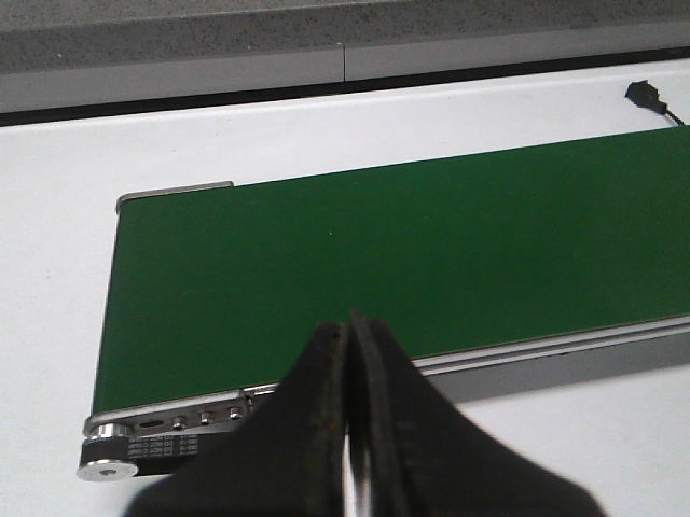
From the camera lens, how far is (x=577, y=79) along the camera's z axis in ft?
1.805

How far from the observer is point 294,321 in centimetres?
30.0

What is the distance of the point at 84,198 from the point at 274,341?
0.866 ft

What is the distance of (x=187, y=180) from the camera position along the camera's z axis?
1.538ft

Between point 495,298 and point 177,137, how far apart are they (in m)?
0.342

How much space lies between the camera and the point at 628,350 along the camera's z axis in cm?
32.2

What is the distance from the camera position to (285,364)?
28.3 cm

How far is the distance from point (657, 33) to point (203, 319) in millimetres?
536

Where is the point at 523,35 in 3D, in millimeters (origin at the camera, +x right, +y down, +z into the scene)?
(174, -196, 523)

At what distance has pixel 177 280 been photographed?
0.320m

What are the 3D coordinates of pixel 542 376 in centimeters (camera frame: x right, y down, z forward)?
(12.3, 8.8, 33.1)

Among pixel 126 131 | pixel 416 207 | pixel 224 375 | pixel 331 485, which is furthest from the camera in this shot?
pixel 126 131

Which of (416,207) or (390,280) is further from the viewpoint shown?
(416,207)

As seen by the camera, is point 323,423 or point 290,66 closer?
point 323,423

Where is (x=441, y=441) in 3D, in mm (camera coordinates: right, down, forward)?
(13, 27, 71)

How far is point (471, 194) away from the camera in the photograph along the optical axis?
0.359 metres

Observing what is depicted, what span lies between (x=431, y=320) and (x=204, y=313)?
5.13 inches

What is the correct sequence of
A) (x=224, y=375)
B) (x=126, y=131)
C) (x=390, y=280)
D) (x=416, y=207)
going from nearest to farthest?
1. (x=224, y=375)
2. (x=390, y=280)
3. (x=416, y=207)
4. (x=126, y=131)

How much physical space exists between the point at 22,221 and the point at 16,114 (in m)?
0.148

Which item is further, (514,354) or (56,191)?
(56,191)

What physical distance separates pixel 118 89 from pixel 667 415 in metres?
0.524

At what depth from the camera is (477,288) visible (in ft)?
1.023

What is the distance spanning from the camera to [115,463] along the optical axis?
25.3 centimetres
